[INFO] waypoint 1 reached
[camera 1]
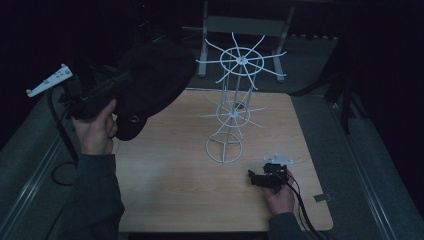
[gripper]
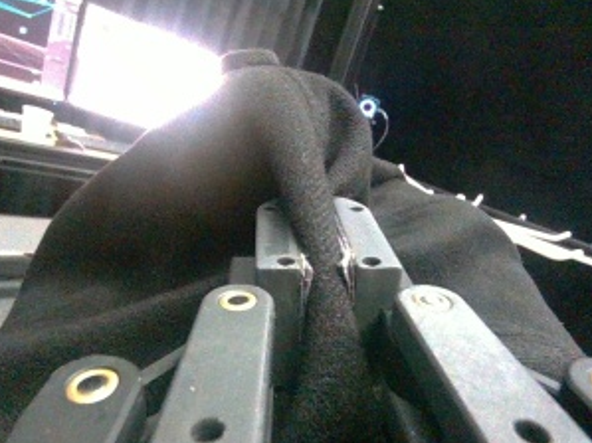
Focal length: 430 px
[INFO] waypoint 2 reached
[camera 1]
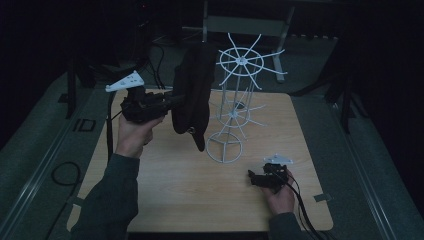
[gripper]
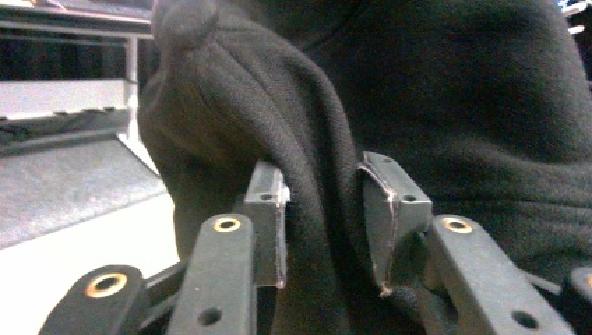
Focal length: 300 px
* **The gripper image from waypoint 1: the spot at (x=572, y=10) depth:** 1.3 meters
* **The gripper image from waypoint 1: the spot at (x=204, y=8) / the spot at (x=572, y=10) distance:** 1.5 meters
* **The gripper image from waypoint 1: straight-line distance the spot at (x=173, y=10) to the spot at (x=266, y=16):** 0.5 meters
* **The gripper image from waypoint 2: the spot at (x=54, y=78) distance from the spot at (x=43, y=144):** 0.3 meters
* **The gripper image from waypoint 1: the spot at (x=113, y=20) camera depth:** 1.4 meters
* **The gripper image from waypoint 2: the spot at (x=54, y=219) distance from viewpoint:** 1.2 meters
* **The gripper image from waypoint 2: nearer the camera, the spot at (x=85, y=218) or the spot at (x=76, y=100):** The spot at (x=85, y=218)
